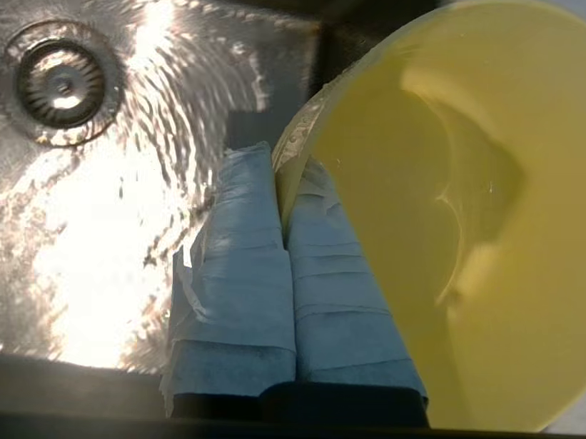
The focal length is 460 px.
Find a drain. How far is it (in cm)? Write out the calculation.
Pixel: (58, 73)
Edges: (59, 21), (59, 145)
Span in the image = 145 − 21 = 124 px
Actual span ≈ 12.1 cm
Distance from the camera = focal length × actual span ÷ span in the image = 460 × 12.1 ÷ 124 = 44.9 cm
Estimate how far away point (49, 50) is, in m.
0.45
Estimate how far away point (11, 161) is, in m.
0.45
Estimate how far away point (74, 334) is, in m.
0.46
